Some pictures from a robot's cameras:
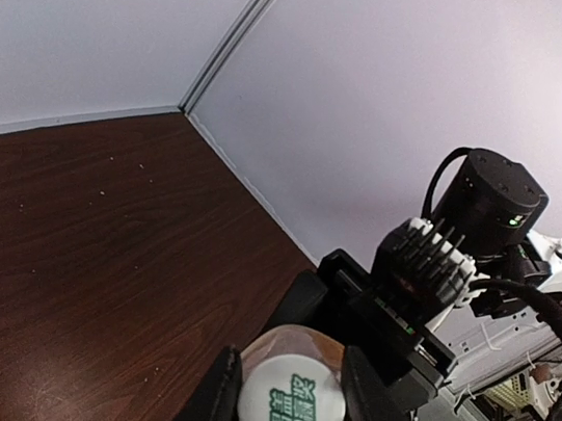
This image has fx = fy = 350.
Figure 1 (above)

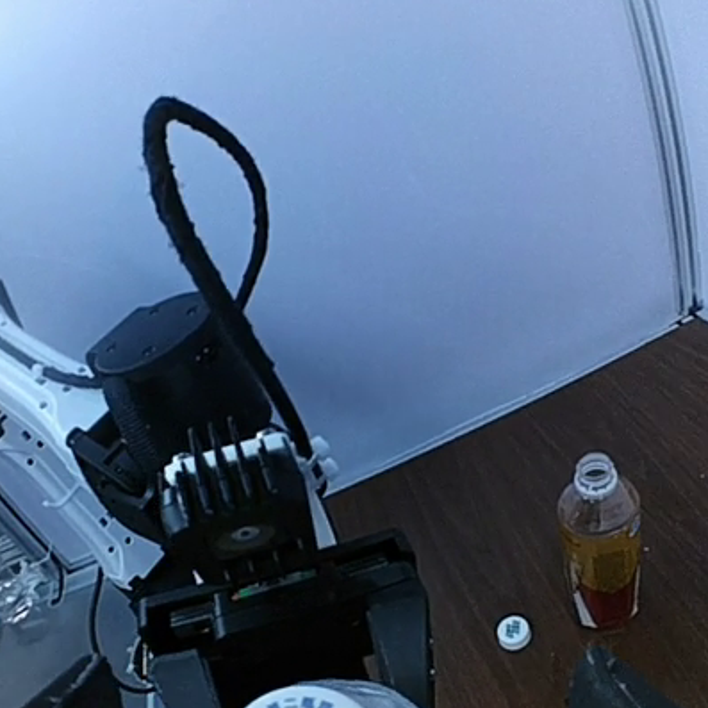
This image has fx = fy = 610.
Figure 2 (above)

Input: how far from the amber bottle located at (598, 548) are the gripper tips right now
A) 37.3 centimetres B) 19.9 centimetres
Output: A) 37.3 centimetres
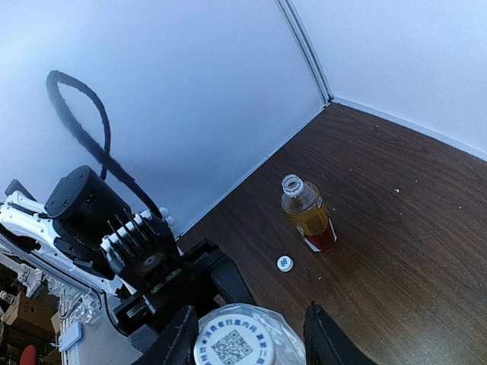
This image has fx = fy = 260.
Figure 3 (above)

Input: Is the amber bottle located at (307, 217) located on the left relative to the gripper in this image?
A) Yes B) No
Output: B) No
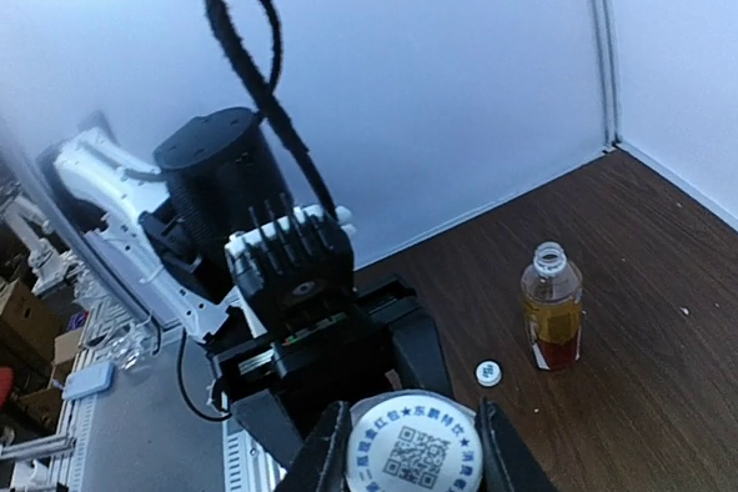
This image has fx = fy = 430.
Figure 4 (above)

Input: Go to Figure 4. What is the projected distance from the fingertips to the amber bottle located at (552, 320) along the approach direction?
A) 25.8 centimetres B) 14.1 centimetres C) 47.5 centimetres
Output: A) 25.8 centimetres
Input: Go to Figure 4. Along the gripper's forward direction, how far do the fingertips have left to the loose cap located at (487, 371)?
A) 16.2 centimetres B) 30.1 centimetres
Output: B) 30.1 centimetres
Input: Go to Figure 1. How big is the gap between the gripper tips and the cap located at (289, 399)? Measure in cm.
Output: 2.2 centimetres
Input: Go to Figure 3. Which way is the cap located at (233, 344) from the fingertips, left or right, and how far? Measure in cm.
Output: left: 0.6 centimetres
